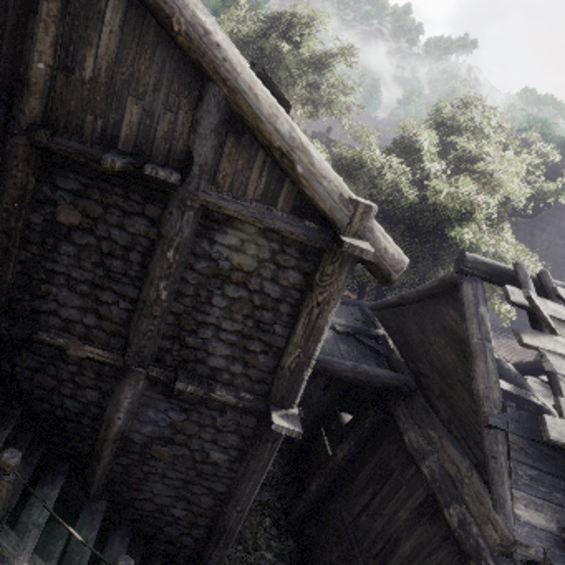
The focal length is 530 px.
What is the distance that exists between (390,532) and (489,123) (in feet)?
56.4

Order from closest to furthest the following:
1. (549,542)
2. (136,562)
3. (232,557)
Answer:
(549,542) → (136,562) → (232,557)

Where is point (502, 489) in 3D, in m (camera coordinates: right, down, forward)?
(3.14, 3.06, 8.19)

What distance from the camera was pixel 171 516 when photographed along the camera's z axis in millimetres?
9296

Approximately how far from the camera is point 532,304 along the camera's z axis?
9.33 meters

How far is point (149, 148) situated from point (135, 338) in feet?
9.25

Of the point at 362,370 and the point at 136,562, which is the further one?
the point at 362,370

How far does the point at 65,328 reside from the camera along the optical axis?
25.7 feet

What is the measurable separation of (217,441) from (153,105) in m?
5.37

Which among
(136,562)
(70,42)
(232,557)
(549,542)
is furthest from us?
(232,557)

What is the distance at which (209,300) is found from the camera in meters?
8.00

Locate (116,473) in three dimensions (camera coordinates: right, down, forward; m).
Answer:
(-2.91, 3.34, 8.74)

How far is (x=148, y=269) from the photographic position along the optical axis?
768 cm

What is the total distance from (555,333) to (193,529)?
7.14m

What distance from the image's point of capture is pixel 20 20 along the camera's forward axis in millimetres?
6552

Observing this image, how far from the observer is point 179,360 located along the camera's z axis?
8.21 meters

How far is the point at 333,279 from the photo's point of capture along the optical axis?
798 centimetres

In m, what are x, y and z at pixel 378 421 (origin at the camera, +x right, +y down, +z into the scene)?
(1.99, 3.04, 11.77)

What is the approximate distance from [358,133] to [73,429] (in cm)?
1420

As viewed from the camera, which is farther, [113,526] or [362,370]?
[362,370]

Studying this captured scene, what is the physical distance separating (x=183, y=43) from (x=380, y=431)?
341 inches

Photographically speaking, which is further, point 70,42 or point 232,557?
point 232,557

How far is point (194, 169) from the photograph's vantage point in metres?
7.28
